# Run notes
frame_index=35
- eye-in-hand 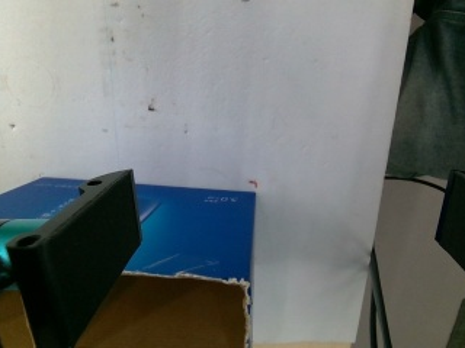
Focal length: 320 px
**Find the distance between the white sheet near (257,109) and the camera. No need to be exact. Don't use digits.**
Thirty-three centimetres

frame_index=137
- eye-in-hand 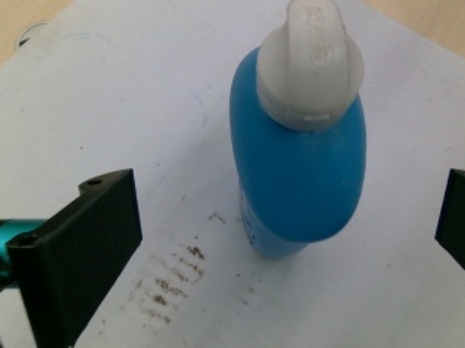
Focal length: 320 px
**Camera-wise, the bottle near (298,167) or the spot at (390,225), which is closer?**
The bottle near (298,167)

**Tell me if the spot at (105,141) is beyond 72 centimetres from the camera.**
No

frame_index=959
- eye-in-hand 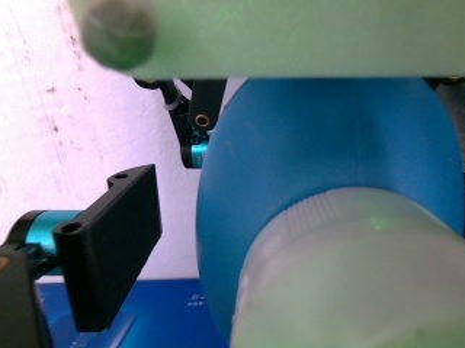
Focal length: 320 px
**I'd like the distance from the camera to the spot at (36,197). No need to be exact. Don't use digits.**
Thirty centimetres

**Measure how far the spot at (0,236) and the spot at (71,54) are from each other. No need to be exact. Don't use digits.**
Nineteen centimetres

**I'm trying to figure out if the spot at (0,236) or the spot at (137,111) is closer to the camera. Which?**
The spot at (137,111)

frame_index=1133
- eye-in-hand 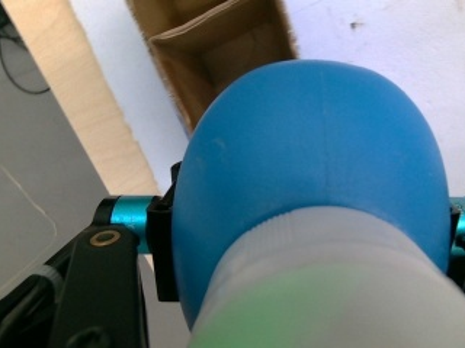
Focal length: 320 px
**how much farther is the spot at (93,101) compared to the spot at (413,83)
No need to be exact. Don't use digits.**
Seven centimetres

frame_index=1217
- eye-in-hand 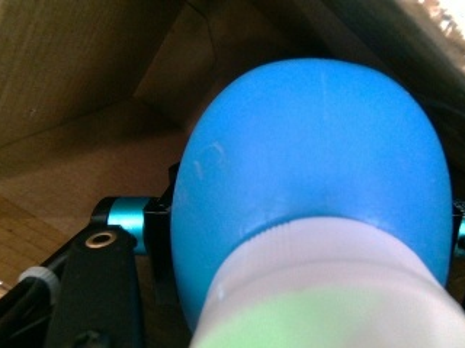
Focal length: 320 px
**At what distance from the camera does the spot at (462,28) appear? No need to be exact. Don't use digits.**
Four centimetres

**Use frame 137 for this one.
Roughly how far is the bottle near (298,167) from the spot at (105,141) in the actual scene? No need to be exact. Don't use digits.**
Twenty-four centimetres

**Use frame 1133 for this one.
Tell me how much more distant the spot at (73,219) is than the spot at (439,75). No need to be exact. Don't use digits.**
Ninety-two centimetres

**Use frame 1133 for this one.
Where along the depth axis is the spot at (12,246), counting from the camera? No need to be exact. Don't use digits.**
One hundred thirty-five centimetres

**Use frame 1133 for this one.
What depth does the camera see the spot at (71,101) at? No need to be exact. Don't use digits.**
Forty-three centimetres

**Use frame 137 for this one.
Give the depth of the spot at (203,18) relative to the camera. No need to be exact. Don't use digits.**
Thirty-three centimetres

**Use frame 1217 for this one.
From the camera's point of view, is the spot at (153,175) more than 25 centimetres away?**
No

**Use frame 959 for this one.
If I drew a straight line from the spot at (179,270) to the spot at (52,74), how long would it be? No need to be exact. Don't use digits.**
Twenty centimetres

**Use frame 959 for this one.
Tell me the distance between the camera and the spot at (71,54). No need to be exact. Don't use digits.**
Twenty-six centimetres

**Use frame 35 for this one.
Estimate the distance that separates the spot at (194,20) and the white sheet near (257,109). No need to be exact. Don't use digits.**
Eleven centimetres

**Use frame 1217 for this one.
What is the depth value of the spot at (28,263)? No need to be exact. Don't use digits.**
Eight centimetres

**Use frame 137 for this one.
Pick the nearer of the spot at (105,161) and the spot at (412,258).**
The spot at (412,258)

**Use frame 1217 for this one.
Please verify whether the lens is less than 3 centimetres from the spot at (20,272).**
No

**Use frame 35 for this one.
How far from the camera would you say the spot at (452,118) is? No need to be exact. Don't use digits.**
Thirty-eight centimetres

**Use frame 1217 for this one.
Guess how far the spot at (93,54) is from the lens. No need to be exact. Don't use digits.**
Twelve centimetres

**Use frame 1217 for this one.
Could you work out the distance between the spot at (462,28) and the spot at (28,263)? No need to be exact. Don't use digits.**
Nine centimetres

